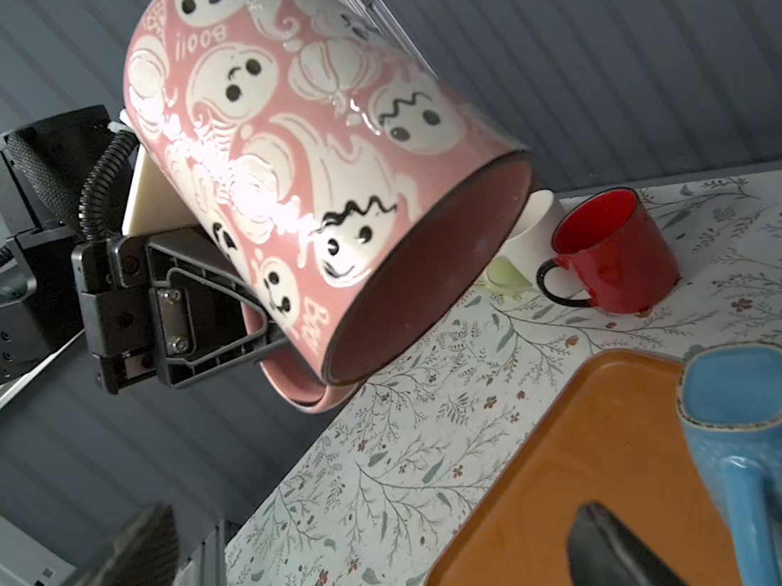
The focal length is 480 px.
Quick one, camera's view: which side of the red mug at x=609, y=252 is farther from the gripper, right or left? Answer: right
If the red mug at x=609, y=252 were slid right in the camera's view with the gripper held still, would the two get closer? Answer: no
Trimming the picture strip by strip from its top, does the pink ghost-patterned mug at x=292, y=156 survive longer than the red mug at x=609, y=252? Answer: no
